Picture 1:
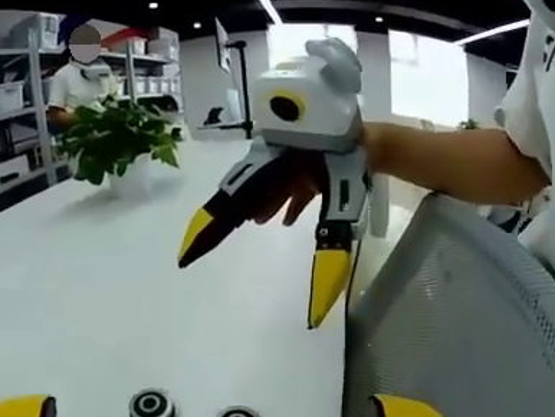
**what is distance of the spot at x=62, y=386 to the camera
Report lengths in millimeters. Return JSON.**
{"answer_mm": 221}

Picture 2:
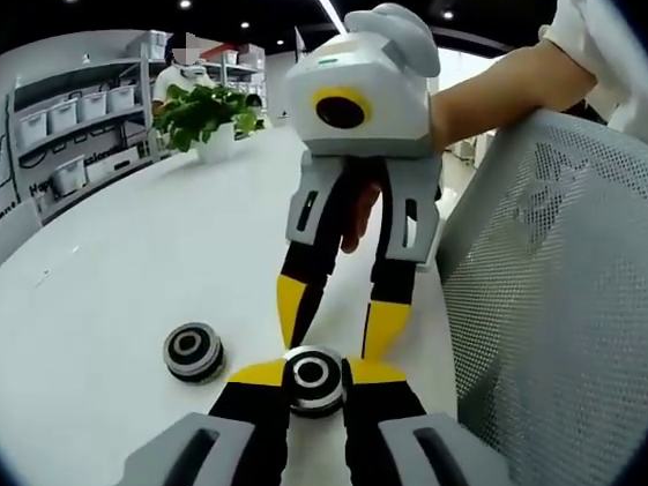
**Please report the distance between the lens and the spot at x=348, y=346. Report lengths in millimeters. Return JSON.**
{"answer_mm": 153}

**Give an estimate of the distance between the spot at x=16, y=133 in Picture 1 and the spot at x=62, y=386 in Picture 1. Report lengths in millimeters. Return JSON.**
{"answer_mm": 2930}

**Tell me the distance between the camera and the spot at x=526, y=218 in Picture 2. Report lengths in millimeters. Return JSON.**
{"answer_mm": 154}

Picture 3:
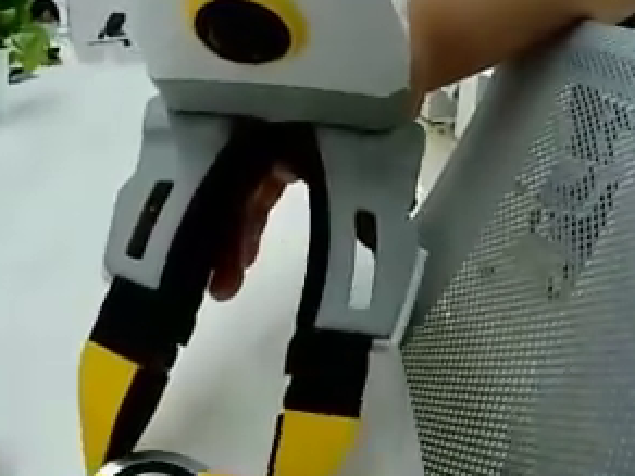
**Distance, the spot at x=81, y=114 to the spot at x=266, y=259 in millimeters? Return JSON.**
{"answer_mm": 553}

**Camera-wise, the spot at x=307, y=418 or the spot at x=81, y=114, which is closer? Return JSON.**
{"answer": "spot at x=307, y=418"}

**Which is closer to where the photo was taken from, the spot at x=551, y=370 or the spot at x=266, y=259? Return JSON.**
{"answer": "spot at x=551, y=370"}

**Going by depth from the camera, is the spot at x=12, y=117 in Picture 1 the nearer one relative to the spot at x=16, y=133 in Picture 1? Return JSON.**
{"answer": true}

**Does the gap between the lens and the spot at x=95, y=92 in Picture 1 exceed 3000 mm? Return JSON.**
{"answer": false}

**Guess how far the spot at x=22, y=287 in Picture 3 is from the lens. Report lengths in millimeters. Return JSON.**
{"answer_mm": 215}

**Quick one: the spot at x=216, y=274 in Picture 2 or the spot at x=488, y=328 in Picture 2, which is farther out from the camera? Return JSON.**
{"answer": "spot at x=216, y=274 in Picture 2"}

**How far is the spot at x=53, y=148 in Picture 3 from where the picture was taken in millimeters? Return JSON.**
{"answer_mm": 468}

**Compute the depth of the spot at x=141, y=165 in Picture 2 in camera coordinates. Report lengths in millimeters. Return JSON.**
{"answer_mm": 1961}

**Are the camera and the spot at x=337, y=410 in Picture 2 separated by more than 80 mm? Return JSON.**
{"answer": true}

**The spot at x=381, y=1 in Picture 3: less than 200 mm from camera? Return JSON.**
{"answer": true}

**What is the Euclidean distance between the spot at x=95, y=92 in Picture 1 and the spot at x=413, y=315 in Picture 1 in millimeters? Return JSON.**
{"answer_mm": 1841}

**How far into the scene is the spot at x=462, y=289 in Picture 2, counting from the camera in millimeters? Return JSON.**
{"answer_mm": 202}

